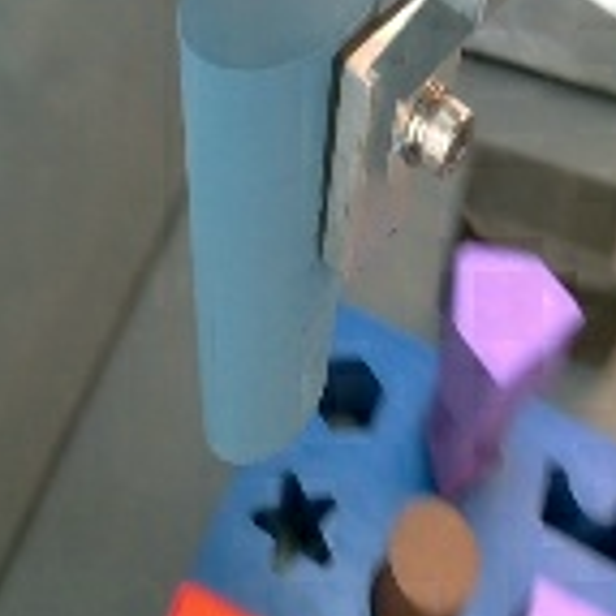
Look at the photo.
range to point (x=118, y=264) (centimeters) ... 47.7
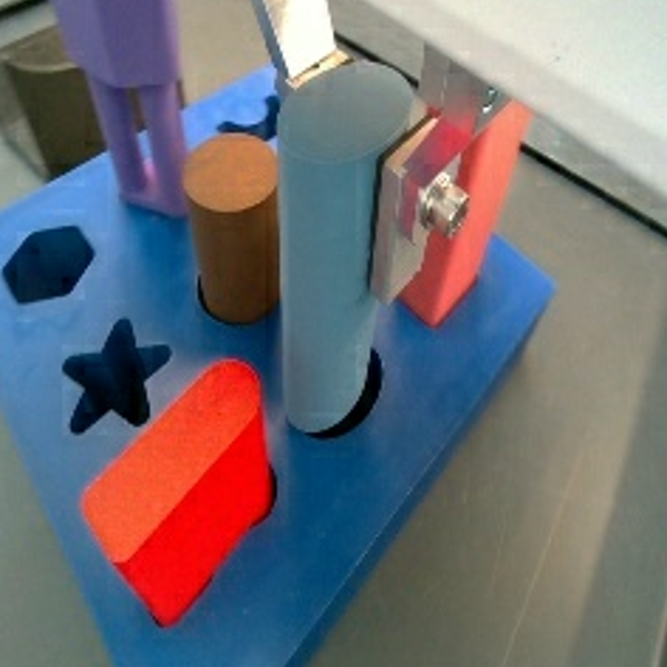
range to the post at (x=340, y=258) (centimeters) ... 12.7
